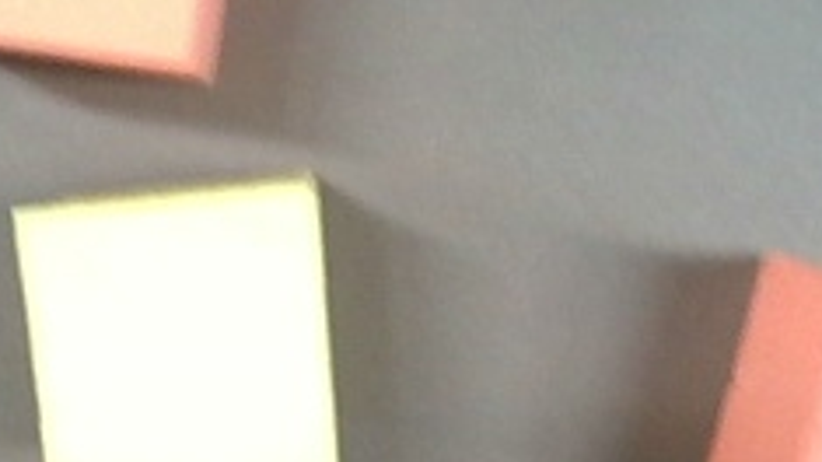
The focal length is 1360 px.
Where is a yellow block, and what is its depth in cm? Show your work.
Location: (183, 365)
Opposite edges: (36, 367), (325, 336)
Span in pixels = sqrt((325 - 36)**2 + (367 - 336)**2) = 291 px
Real span ~ 5.9 cm
Distance = focal length * real span / span in pixels = 1360 * 5.9 / 291 = 27.6 cm
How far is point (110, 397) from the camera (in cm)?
27.6
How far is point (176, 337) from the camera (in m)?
0.273
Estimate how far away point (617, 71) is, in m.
0.318
